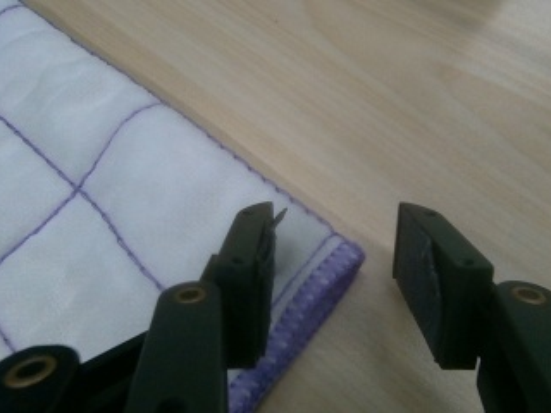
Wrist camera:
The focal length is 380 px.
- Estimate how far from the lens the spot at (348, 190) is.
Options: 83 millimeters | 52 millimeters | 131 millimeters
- 131 millimeters
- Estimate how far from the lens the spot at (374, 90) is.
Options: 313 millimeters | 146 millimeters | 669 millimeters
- 146 millimeters
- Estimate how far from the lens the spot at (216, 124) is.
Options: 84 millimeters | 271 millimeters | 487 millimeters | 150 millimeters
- 150 millimeters
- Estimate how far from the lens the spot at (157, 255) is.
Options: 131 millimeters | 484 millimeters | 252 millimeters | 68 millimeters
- 131 millimeters
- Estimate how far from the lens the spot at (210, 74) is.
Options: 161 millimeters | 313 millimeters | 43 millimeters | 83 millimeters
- 161 millimeters
